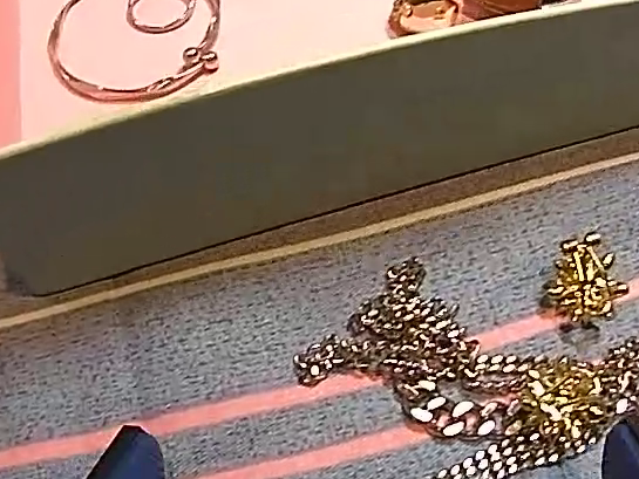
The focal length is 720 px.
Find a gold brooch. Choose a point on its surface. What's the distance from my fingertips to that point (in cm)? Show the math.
Where the fingertips would meet: pixel (382, 426), depth ≈ 13.1 cm
Gold brooch: pixel (583, 288), depth ≈ 15.3 cm
Ahead = object depth - fingertip depth = 15.3 - 13.1 = 2.2 cm
Right of the fingertips ≈ 4.4 cm
Down from the fingertips ≈ -2.4 cm
Distance = √(ahead² + right² + down²) = √(2.2² + 4.4² + (-2.4)²) = 5.5 cm
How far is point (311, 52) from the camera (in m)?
0.184
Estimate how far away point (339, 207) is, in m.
0.159
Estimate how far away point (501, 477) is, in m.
0.136
